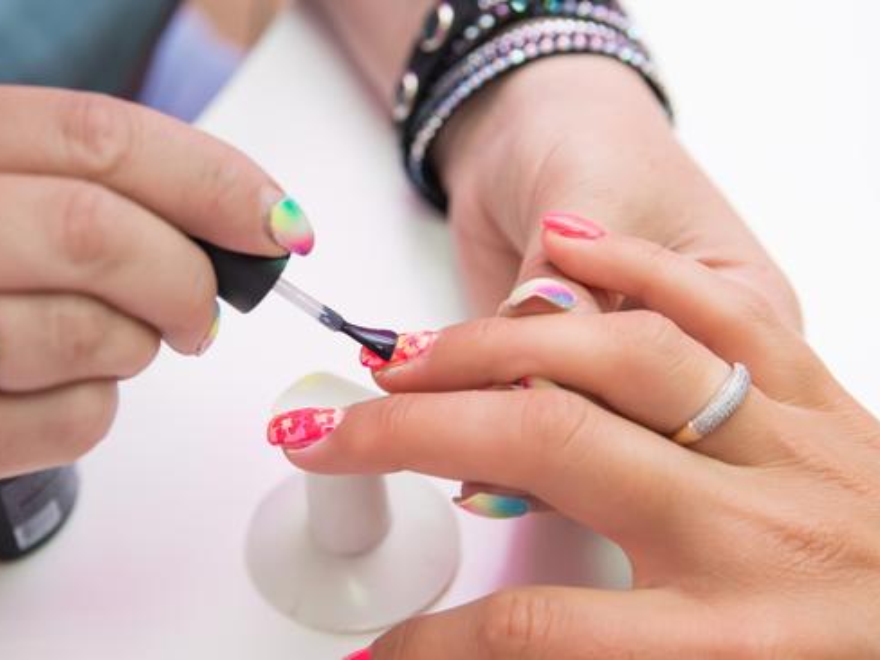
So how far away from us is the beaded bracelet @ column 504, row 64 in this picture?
I'd estimate 17.4 inches.

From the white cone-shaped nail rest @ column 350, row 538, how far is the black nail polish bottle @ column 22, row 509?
It's about 3.0 inches.

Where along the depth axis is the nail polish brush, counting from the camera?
Estimated at 13.1 inches.

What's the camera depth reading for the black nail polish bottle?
About 14.7 inches.

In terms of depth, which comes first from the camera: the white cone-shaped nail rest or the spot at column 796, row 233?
The white cone-shaped nail rest.

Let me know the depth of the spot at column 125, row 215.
About 12.3 inches from the camera.

